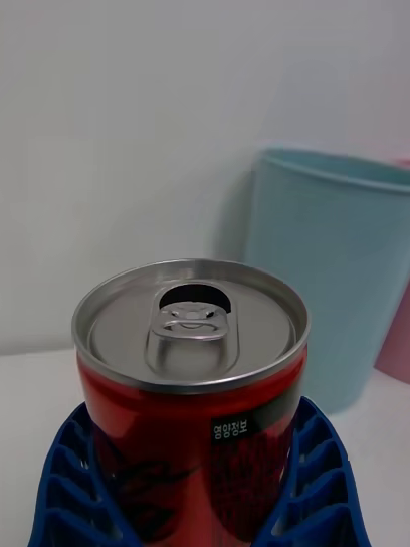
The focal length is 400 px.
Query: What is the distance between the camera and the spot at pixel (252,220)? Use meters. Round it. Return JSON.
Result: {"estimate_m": 0.37}
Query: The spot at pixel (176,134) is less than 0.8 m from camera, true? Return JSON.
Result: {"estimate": true}
